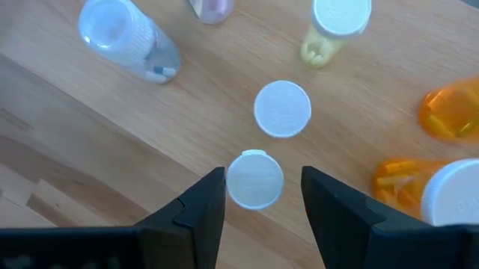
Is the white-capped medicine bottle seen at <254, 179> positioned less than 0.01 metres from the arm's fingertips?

no

